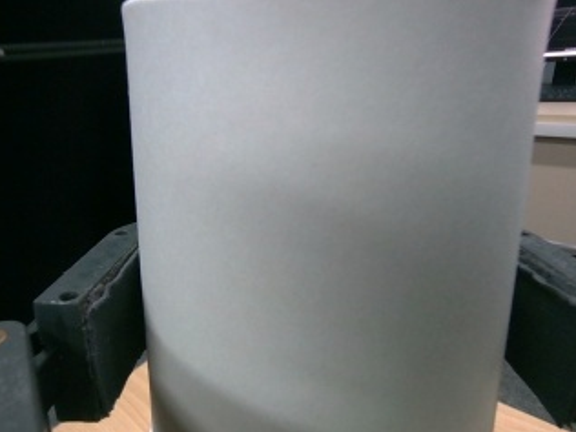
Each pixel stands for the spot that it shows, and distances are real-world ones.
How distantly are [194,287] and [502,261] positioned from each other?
0.161ft

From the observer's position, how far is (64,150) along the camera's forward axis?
1176mm

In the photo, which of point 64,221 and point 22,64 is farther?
point 64,221

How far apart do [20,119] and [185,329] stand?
4.143ft

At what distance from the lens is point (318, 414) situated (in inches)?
2.42

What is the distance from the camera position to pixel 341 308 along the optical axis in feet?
0.187

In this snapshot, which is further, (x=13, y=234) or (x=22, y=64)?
(x=13, y=234)

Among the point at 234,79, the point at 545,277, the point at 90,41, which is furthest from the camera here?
the point at 90,41

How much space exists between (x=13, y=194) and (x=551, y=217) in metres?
1.659

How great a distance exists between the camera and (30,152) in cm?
110.7

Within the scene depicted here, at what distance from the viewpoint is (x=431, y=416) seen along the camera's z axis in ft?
0.213

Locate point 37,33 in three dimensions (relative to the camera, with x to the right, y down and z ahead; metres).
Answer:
(-0.671, -0.488, 1.040)

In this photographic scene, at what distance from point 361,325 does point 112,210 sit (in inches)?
56.51

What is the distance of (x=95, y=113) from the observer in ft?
3.986

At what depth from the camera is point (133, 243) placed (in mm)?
83

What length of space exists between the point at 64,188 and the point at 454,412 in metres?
1.355

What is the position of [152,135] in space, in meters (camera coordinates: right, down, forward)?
(-0.021, -0.012, 0.061)

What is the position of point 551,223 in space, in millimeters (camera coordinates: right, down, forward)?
(869, 24, 1313)

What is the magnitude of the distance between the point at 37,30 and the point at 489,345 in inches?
51.39

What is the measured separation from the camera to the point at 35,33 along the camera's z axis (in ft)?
3.396

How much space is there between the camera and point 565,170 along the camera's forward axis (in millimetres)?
1225

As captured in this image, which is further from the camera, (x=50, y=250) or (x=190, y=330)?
(x=50, y=250)

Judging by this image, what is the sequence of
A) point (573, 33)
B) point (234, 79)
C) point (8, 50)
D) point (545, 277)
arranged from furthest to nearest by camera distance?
point (573, 33), point (8, 50), point (545, 277), point (234, 79)
